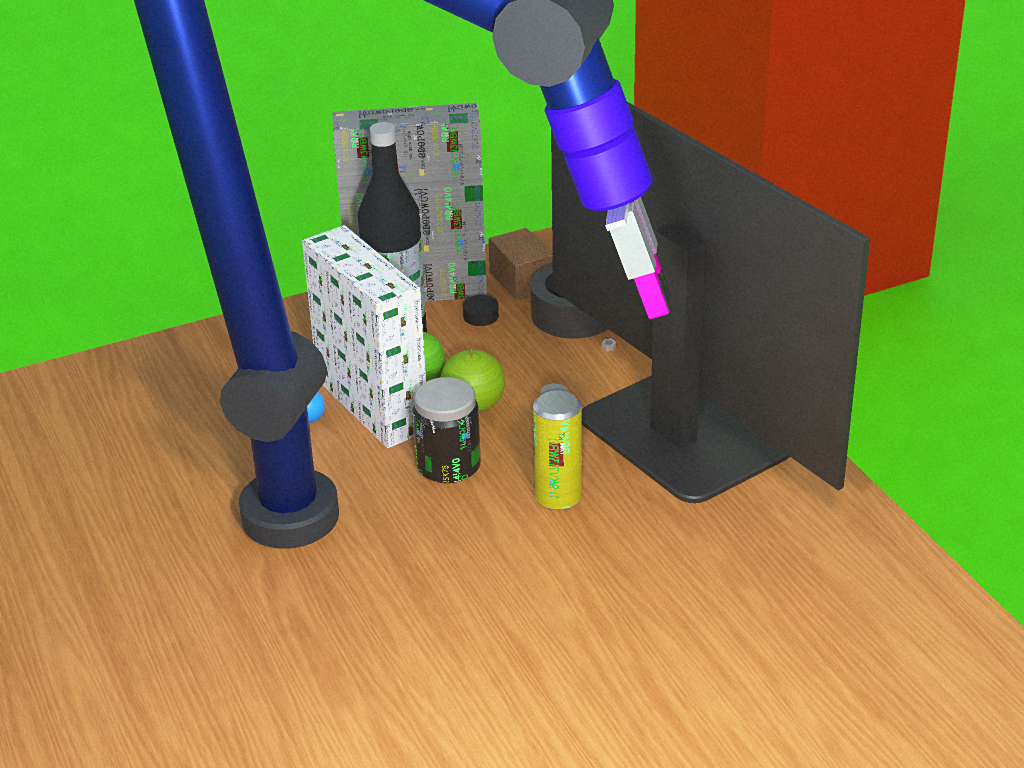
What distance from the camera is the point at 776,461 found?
208.0cm

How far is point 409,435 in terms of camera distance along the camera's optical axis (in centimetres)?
213.9

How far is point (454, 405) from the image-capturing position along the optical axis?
6.626ft

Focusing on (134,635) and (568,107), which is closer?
(568,107)

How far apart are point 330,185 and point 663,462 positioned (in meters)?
2.28

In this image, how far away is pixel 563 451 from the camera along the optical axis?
6.483ft

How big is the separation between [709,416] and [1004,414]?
4.780 feet

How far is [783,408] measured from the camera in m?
1.95

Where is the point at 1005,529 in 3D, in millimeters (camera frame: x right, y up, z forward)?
(865, -255, 3154)

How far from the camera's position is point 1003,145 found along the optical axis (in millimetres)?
4290

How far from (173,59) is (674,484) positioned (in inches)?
29.37

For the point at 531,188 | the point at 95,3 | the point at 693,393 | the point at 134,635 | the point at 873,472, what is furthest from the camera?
the point at 95,3

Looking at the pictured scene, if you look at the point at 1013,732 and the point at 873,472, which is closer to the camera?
the point at 1013,732

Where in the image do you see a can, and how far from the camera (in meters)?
(557, 449), 1.974 meters

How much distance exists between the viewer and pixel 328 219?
4.08 meters

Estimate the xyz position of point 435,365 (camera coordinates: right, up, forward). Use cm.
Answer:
(-9.3, 2.3, 219.9)

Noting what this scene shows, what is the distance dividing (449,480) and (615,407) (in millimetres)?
237

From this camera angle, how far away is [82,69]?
15.580 feet

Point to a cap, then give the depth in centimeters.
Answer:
[480, 310], 233.2 centimeters
